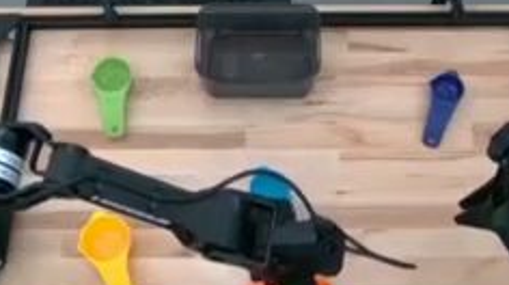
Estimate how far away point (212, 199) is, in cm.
75.0
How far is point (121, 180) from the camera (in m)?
0.707
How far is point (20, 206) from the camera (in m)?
0.696
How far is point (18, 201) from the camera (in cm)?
68.8
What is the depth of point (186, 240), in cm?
75.2
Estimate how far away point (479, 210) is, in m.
0.797
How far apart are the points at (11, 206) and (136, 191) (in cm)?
12.5
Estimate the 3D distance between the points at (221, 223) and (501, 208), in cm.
30.3
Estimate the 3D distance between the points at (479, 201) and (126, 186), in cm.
43.6
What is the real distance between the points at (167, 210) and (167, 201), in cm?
0.9
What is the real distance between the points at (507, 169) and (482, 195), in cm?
11.1
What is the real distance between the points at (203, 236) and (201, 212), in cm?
2.6
